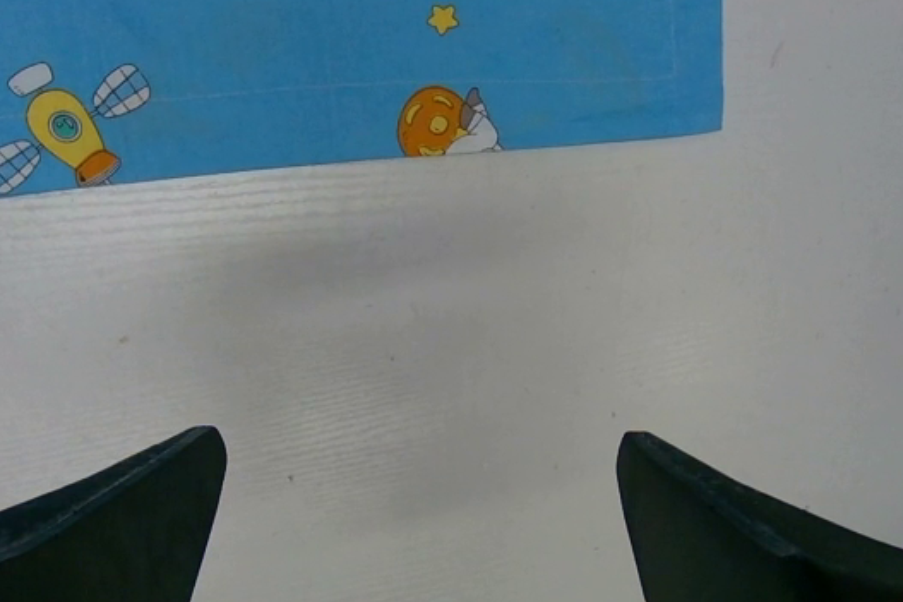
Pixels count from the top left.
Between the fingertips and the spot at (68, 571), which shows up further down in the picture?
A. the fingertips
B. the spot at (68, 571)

B. the spot at (68, 571)

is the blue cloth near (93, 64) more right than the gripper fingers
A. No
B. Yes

A. No

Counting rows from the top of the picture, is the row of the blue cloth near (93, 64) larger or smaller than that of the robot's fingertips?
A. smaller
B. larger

A. smaller

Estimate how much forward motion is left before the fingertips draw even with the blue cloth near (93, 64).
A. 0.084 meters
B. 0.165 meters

B. 0.165 meters

